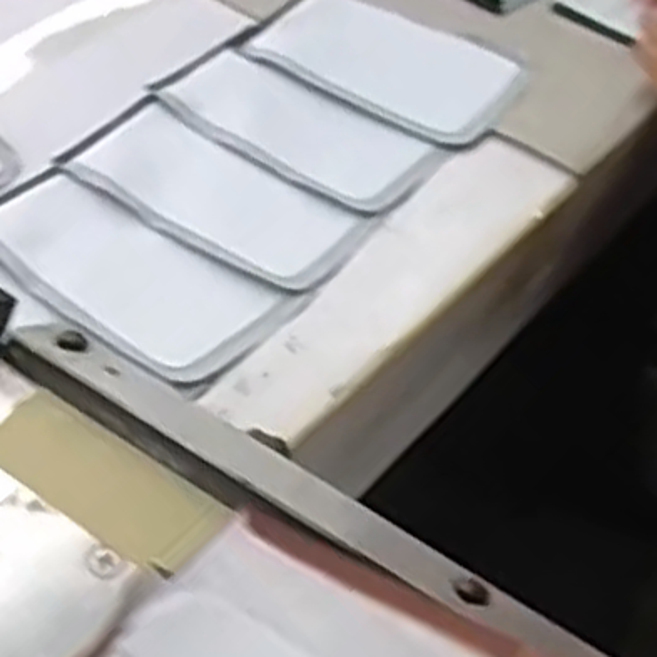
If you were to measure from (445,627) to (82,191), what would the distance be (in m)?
0.423

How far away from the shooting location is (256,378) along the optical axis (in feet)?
2.007

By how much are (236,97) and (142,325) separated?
20.8cm

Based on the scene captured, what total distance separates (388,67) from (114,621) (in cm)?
53.1

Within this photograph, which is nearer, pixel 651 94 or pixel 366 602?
pixel 366 602

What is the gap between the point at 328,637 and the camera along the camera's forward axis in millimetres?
367

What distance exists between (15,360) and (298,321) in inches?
9.02

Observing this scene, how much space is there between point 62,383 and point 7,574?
0.285ft

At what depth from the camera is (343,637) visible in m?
0.366

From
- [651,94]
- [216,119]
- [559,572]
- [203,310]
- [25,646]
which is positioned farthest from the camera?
[559,572]

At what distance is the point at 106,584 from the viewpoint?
38.5 centimetres

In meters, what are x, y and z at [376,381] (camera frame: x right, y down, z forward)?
(0.026, 0.030, 0.640)

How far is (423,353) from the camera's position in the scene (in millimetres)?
688

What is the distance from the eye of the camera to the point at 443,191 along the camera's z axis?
2.423ft

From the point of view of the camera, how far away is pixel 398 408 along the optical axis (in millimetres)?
722

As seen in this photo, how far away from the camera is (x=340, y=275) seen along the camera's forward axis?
67.6 centimetres

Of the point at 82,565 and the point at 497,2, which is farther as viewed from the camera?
the point at 497,2

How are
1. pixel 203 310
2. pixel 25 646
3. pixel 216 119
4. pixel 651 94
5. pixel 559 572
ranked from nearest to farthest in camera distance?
pixel 25 646 → pixel 203 310 → pixel 216 119 → pixel 651 94 → pixel 559 572

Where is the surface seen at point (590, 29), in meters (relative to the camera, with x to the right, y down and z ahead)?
(0.193, -0.221, 0.889)

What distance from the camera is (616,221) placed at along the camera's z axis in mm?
974

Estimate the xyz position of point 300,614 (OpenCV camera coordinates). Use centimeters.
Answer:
(-0.9, 9.4, 37.3)

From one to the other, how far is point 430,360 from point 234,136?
189 millimetres

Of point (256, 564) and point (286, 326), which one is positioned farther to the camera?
point (286, 326)
